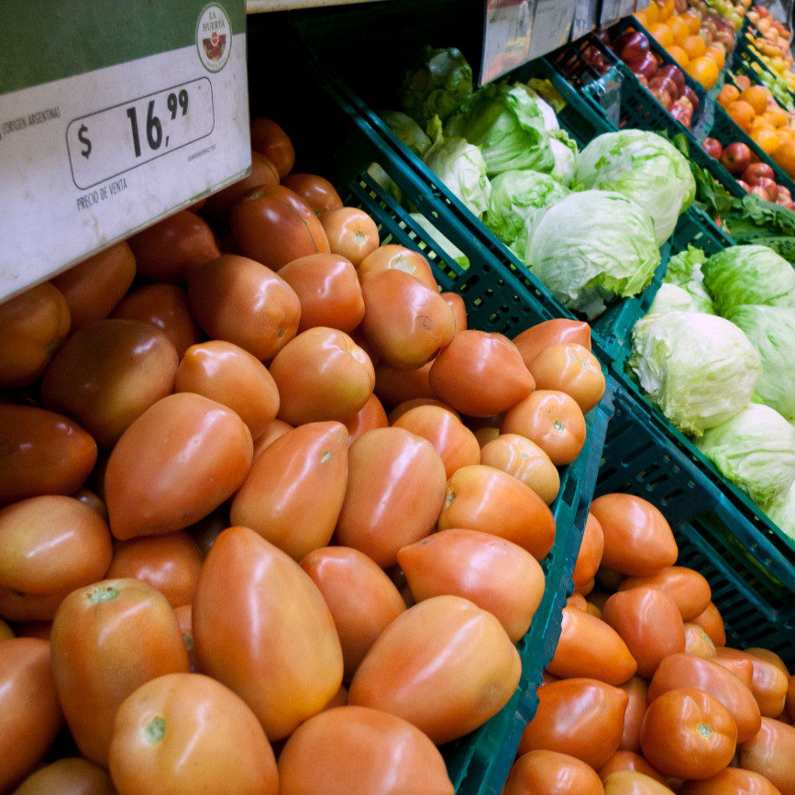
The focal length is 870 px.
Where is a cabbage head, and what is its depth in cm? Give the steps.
Position in the image: (593, 249)
Opposite edges: (524, 258), (654, 243)
Apparent size = √((654 − 524)² + (258 − 243)²) = 131 px
Actual size ≈ 13.0 cm
Depth = focal length × actual size / apparent size = 870 × 13.0 / 131 = 86.3 cm
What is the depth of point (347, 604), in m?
0.45
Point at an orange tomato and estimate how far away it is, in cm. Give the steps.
Position in the image: (109, 654)
Opposite edges: (76, 744), (140, 581)
Apparent size = √((140 − 76)² + (744 − 581)²) = 175 px
Actual size ≈ 7.5 cm
Depth = focal length × actual size / apparent size = 870 × 7.5 / 175 = 37.3 cm
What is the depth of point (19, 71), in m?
0.35
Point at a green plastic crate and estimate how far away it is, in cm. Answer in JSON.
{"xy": [738, 518], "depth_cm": 78.3}
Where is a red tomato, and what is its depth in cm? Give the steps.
Position in the image: (266, 631)
Opposite edges: (223, 532), (303, 720)
Apparent size = √((303 − 223)² + (720 − 532)²) = 204 px
Actual size ≈ 9.3 cm
Depth = focal length × actual size / apparent size = 870 × 9.3 / 204 = 39.7 cm
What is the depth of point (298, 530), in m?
0.47
